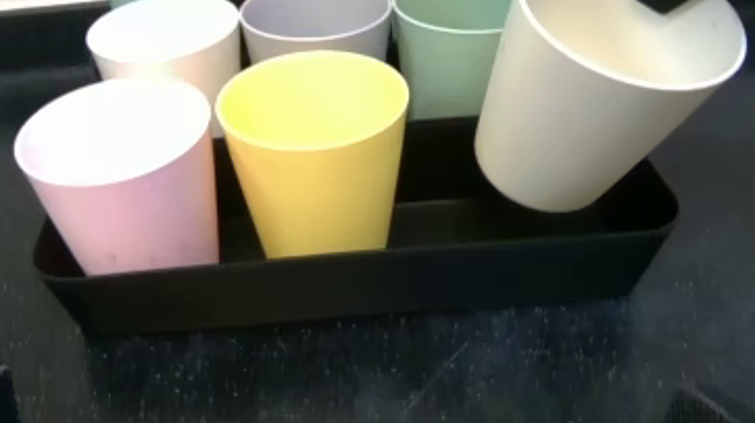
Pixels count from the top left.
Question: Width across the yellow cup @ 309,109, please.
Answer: 6.4 cm

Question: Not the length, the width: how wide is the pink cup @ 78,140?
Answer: 6.8 cm

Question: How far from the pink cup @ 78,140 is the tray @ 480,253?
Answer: 16.3 cm

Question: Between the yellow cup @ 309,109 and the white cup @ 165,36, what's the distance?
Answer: 10.0 cm

